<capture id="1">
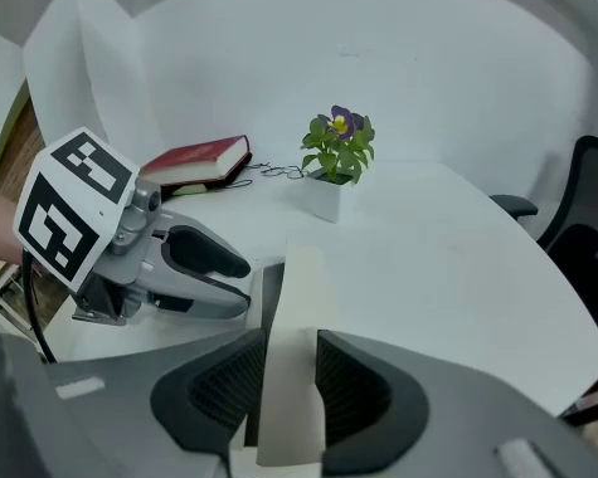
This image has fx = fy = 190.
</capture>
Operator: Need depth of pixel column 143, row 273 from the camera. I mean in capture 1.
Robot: 11.1 cm
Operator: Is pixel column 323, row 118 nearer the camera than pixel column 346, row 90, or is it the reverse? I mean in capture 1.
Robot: pixel column 323, row 118
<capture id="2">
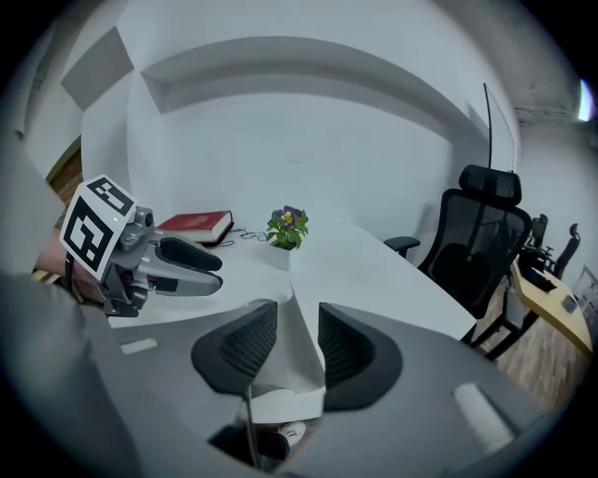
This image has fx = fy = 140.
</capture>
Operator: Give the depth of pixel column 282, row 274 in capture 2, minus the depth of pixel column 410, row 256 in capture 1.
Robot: 12.5 cm
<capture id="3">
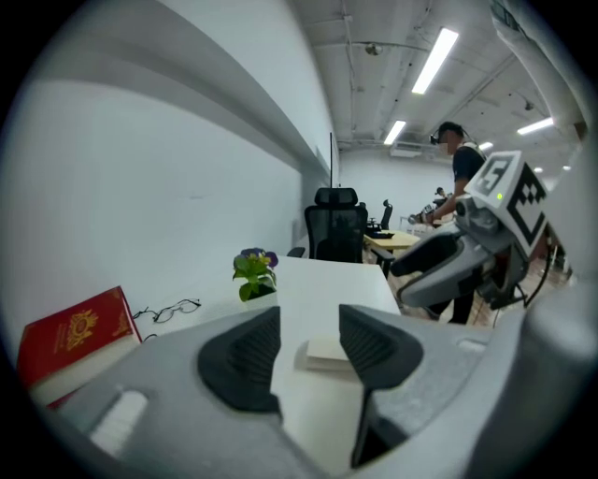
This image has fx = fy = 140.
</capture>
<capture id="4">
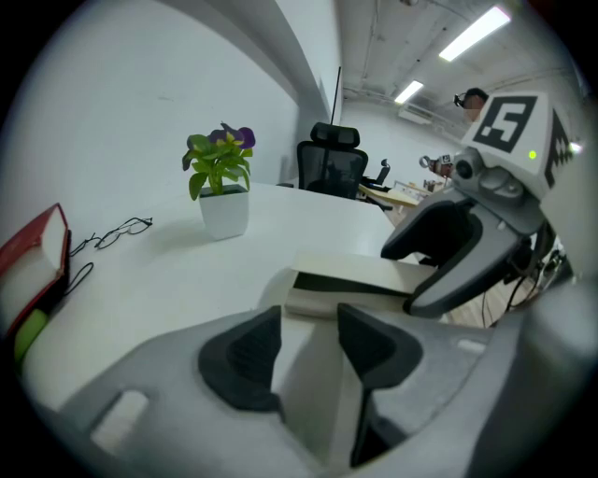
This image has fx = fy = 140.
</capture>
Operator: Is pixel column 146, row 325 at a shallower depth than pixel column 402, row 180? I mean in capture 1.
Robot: yes
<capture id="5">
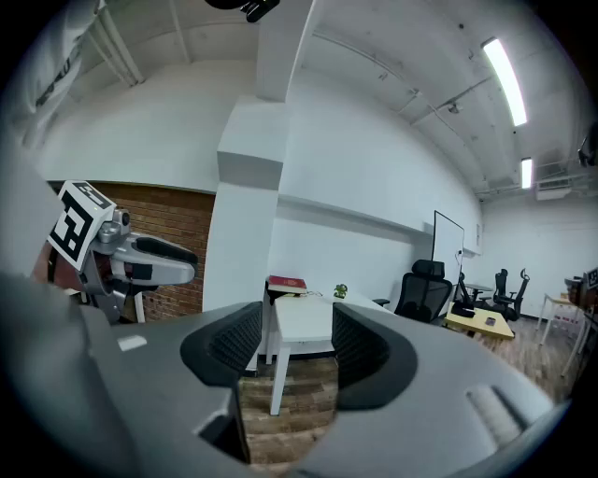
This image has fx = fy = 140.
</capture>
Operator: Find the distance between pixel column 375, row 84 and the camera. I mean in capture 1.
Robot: 37.8 cm
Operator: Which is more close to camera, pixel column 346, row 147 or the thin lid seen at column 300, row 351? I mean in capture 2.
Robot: the thin lid seen at column 300, row 351
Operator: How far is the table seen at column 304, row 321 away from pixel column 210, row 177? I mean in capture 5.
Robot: 109.4 cm
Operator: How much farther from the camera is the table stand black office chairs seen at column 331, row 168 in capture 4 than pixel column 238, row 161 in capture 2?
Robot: 42.5 cm
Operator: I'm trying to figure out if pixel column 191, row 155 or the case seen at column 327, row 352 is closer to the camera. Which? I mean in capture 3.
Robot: the case seen at column 327, row 352
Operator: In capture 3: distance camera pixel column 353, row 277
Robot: 46.3 cm
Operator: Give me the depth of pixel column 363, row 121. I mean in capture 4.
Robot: 291.7 cm
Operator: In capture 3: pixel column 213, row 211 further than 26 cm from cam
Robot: yes
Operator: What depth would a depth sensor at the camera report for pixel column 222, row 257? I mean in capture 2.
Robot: 41.8 cm
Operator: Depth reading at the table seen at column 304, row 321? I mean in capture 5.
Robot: 65.2 cm
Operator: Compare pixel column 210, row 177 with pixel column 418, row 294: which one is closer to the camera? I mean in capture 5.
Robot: pixel column 210, row 177
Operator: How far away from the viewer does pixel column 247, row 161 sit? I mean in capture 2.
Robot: 49.6 cm
